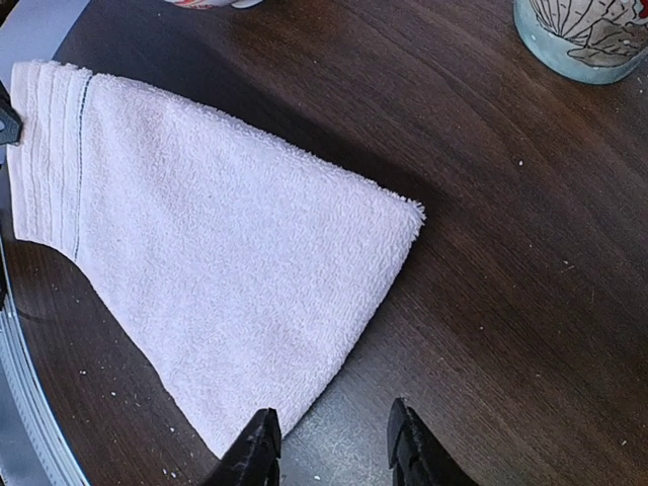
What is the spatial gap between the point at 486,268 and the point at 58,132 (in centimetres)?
26.3

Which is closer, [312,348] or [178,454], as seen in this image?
[312,348]

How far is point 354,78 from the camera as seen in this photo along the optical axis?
173 mm

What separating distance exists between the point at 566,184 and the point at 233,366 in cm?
18.5

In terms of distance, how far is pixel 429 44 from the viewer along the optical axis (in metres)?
0.16

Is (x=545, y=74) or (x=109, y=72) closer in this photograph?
(x=545, y=74)

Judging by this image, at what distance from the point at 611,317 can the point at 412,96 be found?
0.14 meters

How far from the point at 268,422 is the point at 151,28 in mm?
345

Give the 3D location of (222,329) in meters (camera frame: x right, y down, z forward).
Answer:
(-0.055, 0.046, 0.168)

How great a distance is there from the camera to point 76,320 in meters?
0.25

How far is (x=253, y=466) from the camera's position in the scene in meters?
0.07

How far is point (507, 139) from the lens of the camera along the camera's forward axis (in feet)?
0.47

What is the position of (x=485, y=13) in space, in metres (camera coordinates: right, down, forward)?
(0.088, -0.127, 0.149)

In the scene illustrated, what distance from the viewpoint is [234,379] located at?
164 mm

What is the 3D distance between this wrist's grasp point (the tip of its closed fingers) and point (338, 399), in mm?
70

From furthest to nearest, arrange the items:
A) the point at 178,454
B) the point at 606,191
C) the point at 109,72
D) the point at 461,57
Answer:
the point at 109,72 → the point at 178,454 → the point at 461,57 → the point at 606,191

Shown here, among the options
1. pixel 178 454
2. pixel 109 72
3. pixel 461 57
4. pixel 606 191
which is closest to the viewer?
pixel 606 191

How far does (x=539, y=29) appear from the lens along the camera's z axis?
0.382ft

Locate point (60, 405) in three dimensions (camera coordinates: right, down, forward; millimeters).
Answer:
(-290, 177, 261)

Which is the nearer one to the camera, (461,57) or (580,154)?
(580,154)

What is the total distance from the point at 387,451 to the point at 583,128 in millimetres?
183

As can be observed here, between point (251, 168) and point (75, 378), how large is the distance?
11.02 inches

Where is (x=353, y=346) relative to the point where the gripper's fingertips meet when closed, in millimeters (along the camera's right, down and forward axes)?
(10, -4, 67)

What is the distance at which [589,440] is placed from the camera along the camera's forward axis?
11.1cm

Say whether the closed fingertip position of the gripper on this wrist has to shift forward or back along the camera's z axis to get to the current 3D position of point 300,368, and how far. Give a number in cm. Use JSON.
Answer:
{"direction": "forward", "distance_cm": 5.9}

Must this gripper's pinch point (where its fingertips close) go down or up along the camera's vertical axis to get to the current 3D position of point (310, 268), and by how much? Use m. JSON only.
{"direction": "up", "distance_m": 0.042}

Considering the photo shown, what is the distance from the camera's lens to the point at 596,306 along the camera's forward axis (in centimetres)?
11.9
